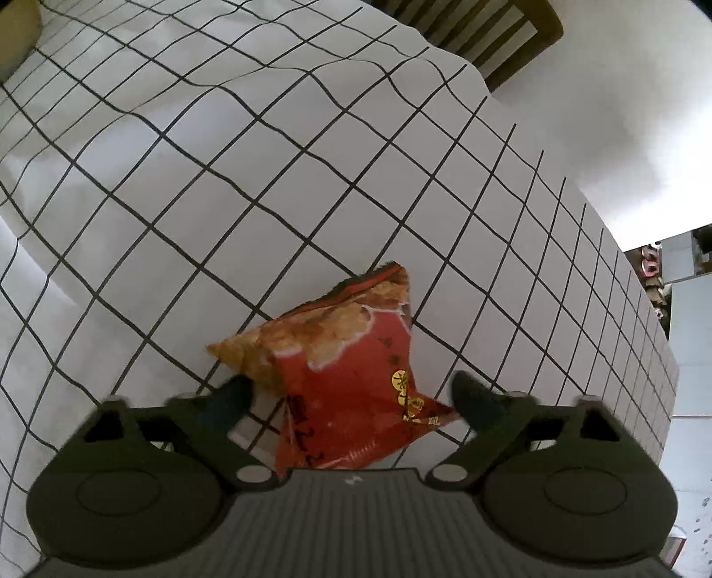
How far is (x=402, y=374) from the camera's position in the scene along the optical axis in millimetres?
114

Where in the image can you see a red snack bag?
[347,378]

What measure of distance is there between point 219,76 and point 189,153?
61 millimetres

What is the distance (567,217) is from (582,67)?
0.67 metres

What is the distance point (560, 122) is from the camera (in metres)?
0.70

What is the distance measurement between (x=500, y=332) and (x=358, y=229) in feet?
0.38

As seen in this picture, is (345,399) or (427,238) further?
(427,238)

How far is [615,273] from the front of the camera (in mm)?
272

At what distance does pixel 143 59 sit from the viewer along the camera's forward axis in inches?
5.92

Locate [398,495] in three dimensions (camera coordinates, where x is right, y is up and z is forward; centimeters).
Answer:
(0.9, -3.7, 5.4)

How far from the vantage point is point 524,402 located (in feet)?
0.28

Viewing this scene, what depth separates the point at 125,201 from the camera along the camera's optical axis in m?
0.14

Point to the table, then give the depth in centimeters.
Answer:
[312,178], 17.8 centimeters

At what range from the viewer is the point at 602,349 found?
247 millimetres

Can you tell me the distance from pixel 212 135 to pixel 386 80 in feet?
0.42

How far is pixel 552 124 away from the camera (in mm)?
725

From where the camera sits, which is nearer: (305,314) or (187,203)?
(305,314)

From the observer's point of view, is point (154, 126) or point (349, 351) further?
point (154, 126)

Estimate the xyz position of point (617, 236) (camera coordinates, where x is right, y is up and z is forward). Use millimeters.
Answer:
(923, 210, 878)
